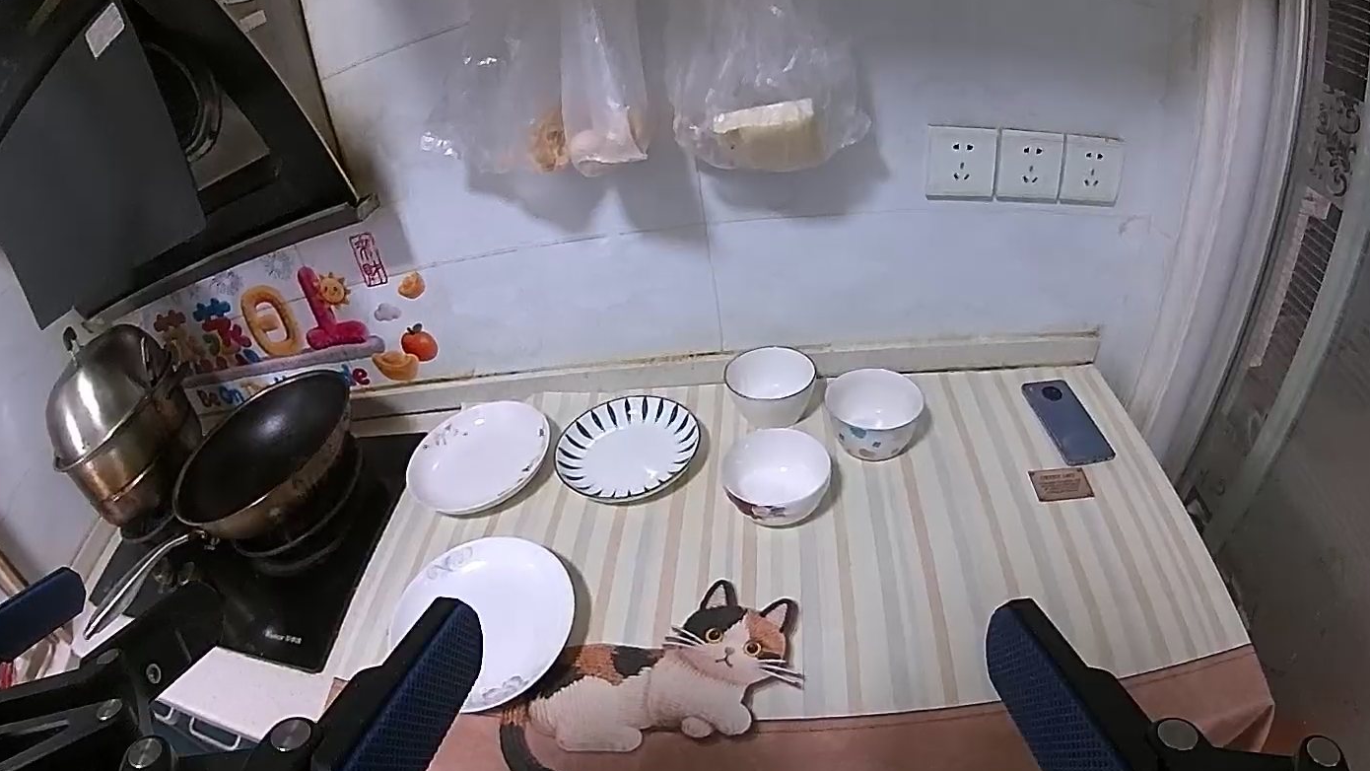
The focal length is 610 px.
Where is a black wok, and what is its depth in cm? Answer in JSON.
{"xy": [253, 472], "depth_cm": 68.0}
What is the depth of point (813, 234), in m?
0.70
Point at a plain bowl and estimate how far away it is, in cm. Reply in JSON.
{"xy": [774, 472], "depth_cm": 68.8}
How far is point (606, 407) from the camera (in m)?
0.79
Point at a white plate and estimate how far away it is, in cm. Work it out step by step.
Position in the image: (631, 446)
Opposite edges: (557, 472), (699, 424)
Apparent span = √((699 - 557)² + (472 - 424)²) = 150 px
Actual span ≈ 18.4 cm
Distance = focal length × actual span / apparent span = 610 × 18.4 / 150 = 74.8 cm
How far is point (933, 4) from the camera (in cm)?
50.7
